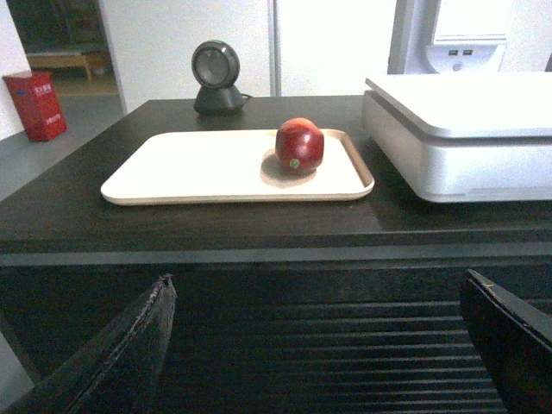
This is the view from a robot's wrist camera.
- How far forward, along the gripper's axis, is the beige tray at (191, 168) from the tips of the jaws? Round it.
- 0.35 meters.
- how much do we shift the wrist sideways to center the fingers on the beige tray at (191, 168)
Round it.
- 0.13 meters left.
